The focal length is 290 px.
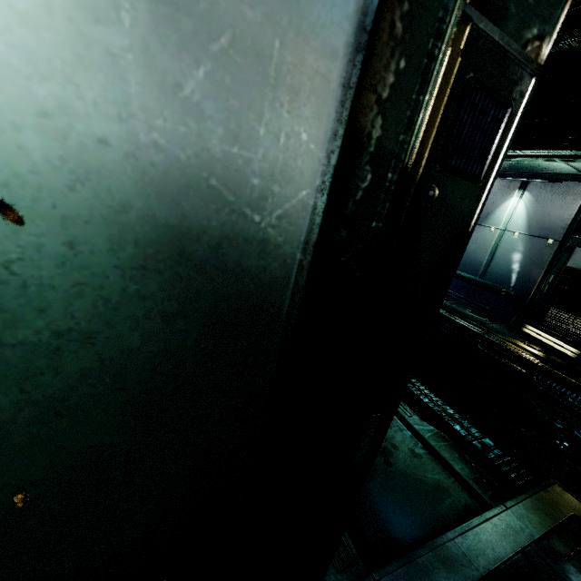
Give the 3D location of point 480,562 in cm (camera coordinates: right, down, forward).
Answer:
(140, 200, 214)

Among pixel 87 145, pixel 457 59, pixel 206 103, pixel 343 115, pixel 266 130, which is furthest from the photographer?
pixel 457 59

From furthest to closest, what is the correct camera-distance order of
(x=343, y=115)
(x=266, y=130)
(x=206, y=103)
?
(x=343, y=115) > (x=266, y=130) > (x=206, y=103)

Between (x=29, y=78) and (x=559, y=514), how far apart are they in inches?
171

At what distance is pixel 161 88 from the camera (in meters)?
0.40

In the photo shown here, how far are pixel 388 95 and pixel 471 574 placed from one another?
3.01 metres

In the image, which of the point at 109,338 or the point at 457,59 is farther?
the point at 457,59

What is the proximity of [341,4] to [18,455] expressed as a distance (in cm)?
93

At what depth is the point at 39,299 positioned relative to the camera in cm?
44

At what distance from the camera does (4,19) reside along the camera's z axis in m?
0.32

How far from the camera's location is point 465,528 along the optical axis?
7.72 ft

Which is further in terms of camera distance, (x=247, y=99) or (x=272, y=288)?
(x=272, y=288)

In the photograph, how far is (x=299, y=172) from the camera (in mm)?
530

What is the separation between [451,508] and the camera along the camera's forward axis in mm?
2605

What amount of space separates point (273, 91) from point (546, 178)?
38.3ft

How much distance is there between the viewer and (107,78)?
38 cm

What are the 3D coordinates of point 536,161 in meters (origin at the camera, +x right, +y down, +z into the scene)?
(6.18, -3.26, 7.32)

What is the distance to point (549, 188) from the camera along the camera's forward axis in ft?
29.6

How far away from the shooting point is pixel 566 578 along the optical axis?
2.16m

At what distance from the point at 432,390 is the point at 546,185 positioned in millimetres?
8950

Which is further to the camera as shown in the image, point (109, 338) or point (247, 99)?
point (109, 338)

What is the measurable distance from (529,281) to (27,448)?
39.5 feet

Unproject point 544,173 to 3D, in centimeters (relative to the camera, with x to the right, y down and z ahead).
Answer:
(738, -339, 845)
